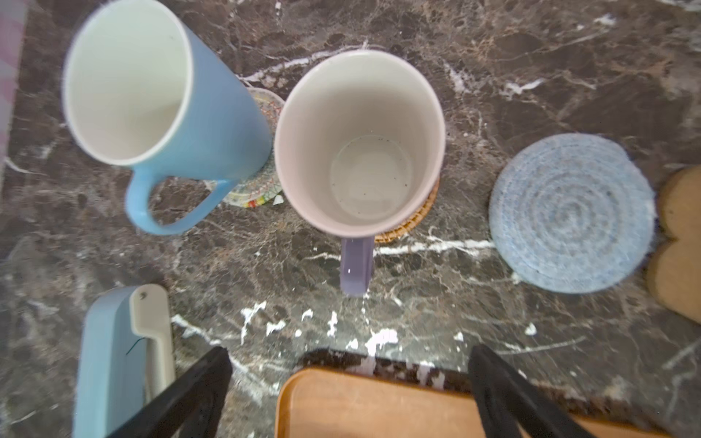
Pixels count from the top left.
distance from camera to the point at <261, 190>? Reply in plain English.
The z-distance from the camera to the point at <261, 190> is 22.7 cm.
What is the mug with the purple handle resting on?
a round coaster
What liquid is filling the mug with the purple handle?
None; that mug is empty.
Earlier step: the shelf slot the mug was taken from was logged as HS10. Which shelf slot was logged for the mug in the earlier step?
HS10
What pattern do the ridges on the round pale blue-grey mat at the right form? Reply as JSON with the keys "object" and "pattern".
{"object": "round mat", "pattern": "concentric rings"}
